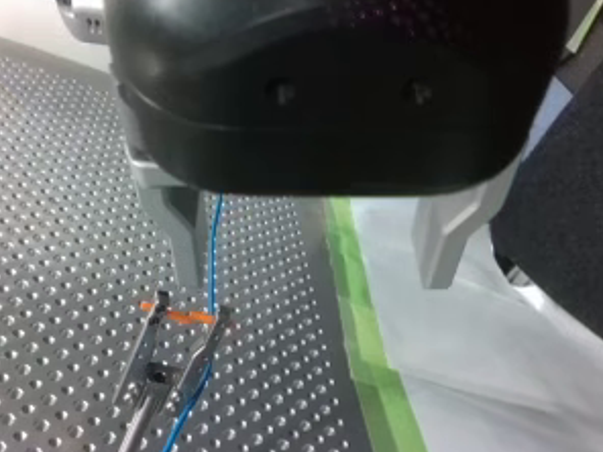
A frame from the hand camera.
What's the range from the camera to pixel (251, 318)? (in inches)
20.8 inches
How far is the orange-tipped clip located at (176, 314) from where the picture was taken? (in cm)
24.5 centimetres
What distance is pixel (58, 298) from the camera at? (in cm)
45.2 centimetres
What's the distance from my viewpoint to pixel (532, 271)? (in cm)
89.1 centimetres
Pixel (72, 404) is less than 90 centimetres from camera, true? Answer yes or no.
Yes
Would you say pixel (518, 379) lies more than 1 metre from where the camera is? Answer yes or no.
No
